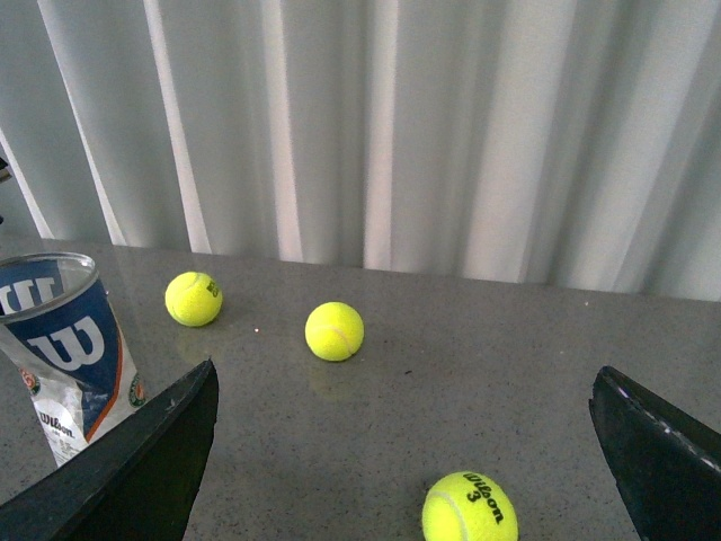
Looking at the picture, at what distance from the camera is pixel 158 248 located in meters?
0.790

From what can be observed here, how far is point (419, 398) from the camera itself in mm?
479

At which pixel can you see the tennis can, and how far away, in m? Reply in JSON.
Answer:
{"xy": [62, 339], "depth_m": 0.264}

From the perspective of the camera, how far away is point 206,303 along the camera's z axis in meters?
0.562

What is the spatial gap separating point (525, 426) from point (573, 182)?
1.213 feet

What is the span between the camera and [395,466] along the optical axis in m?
0.407

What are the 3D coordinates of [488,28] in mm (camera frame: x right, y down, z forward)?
(154, -299, 538)

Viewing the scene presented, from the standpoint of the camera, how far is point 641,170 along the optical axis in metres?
0.583

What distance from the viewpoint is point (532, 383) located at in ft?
1.648

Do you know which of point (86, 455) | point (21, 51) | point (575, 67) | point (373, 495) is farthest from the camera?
point (21, 51)

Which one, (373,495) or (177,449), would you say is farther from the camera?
(373,495)

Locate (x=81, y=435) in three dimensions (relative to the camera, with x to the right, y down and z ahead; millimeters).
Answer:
(-189, 108, 300)

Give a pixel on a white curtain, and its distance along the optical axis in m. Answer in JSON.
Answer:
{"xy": [394, 125], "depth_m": 0.588}

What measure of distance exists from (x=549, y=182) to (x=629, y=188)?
102 millimetres

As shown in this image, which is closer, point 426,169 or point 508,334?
point 508,334

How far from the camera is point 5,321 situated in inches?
9.60

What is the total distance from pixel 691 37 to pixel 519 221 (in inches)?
10.94

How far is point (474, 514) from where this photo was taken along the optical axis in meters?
0.310

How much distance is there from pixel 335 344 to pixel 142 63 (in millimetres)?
476
